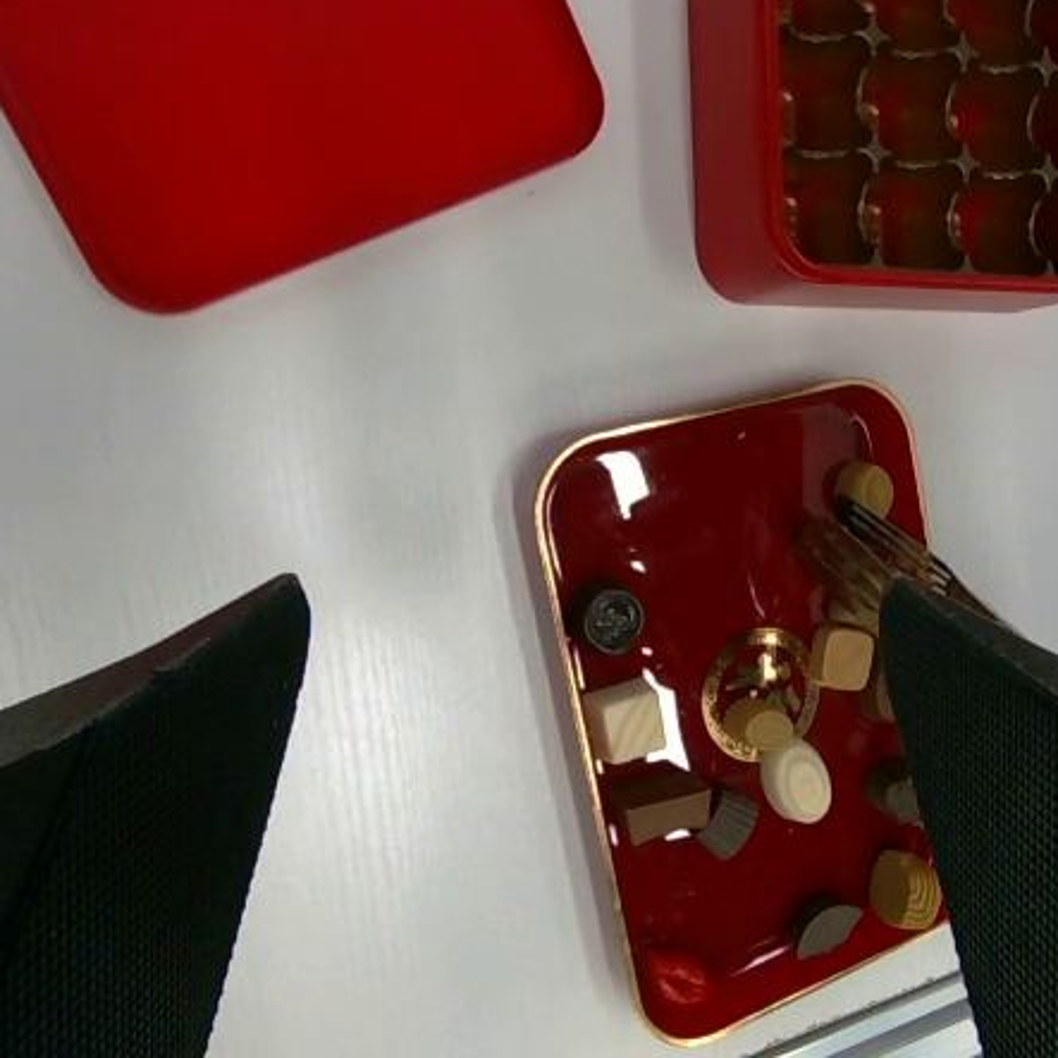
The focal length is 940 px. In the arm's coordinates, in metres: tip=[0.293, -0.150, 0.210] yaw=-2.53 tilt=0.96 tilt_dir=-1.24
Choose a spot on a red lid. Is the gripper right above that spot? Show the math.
Red lid: at (242, 91)
Where the gripper would land: (395, 555)
Error right in the image ≈ -0.051 m
Error up in the image ≈ 0.153 m
Image right, in the arm's axes = (cos(yaw), sin(yaw)) = (cos(-2.53), sin(-2.53)) = (-0.819, -0.574)
Image up, in the arm's axes = (-sin(yaw), cos(yaw)) = (0.574, -0.819)
Move = error right × image right + error up × image up = -0.051 × (-0.819, -0.574) + 0.153 × (0.574, -0.819) = (0.130, -0.096) m
Goal = tip + move = (0.293, -0.150) + (0.130, -0.096) = (0.423, -0.246) m
Length of the move = √(0.130² + (-0.096)²) = 0.162 m
Lined up (within 0.02 m)? 0.162 ≥ 0.02, so no
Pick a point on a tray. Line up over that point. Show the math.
Tray: at (923, 125)
Where the gripper would land: (395, 555)
Error right in the image ≈ 0.190 m
Error up in the image ≈ 0.163 m
Image right, in the arm's axes = (cos(yaw), sin(yaw)) = (cos(-2.53), sin(-2.53)) = (-0.819, -0.574)
Image up, in the arm's axes = (-sin(yaw), cos(yaw)) = (0.574, -0.819)
Move = error right × image right + error up × image up = 0.190 × (-0.819, -0.574) + 0.163 × (0.574, -0.819) = (-0.062, -0.243) m
Goal = tip + move = (0.293, -0.150) + (-0.062, -0.243) = (0.231, -0.393) m
Length of the move = √((-0.062)² + (-0.243)²) = 0.251 m
Lined up before moving (within 0.02 m)? 0.251 ≥ 0.02, so no
